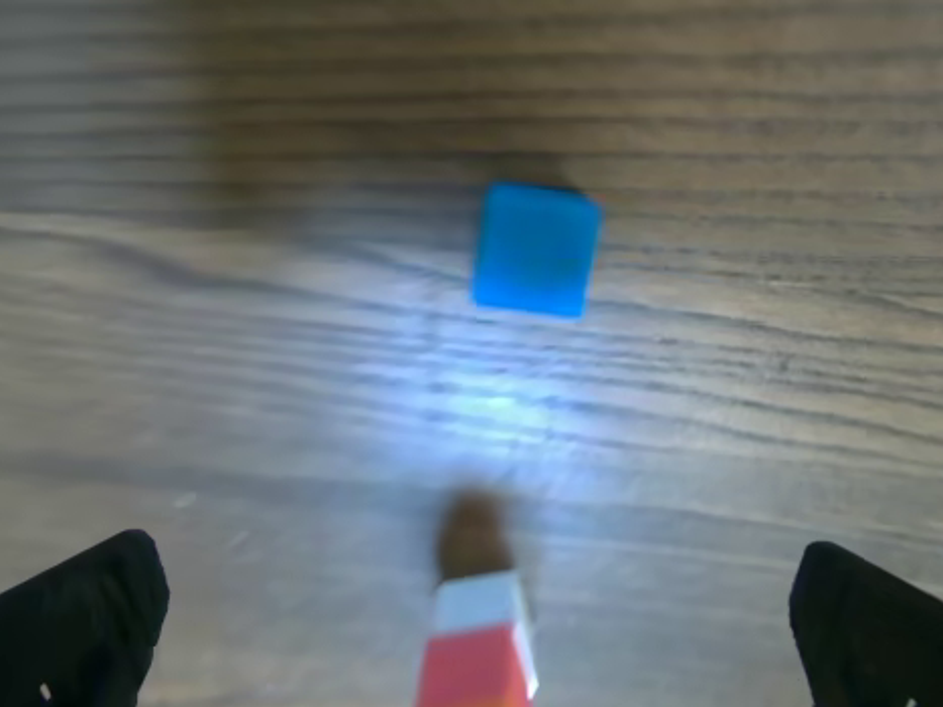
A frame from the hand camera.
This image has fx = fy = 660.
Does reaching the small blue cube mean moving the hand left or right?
right

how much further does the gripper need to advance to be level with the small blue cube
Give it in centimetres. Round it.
7 centimetres

